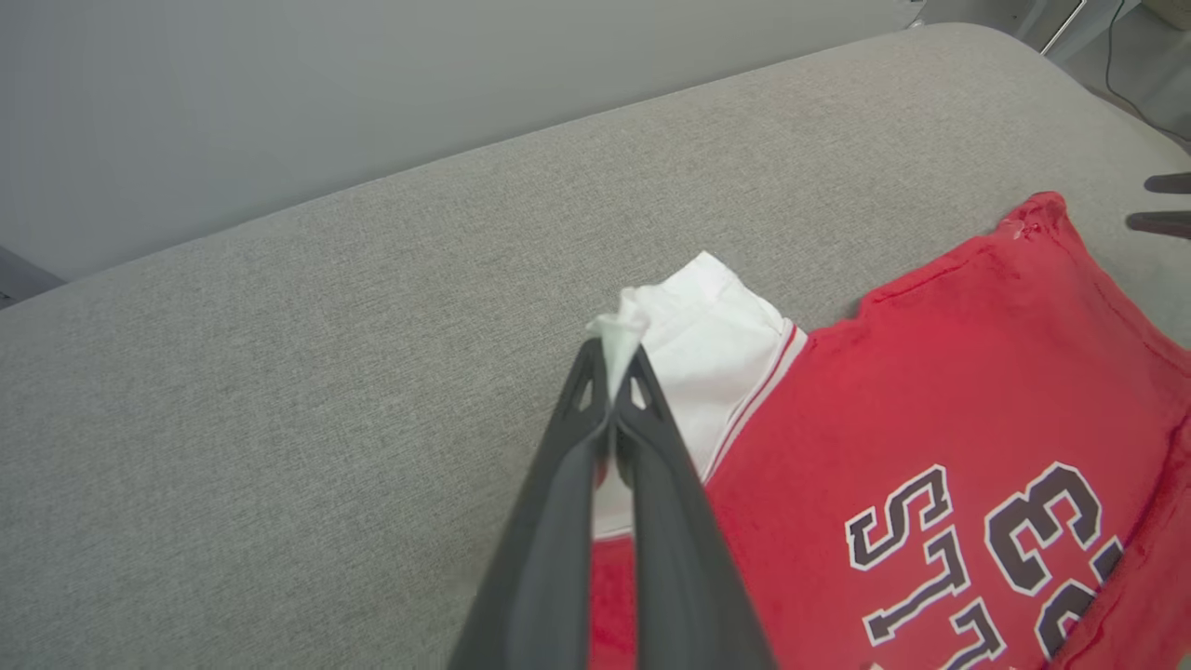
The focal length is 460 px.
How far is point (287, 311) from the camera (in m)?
0.24
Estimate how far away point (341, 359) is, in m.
0.23
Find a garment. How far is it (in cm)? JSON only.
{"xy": [956, 449], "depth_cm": 23.4}
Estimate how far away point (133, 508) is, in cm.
18.9
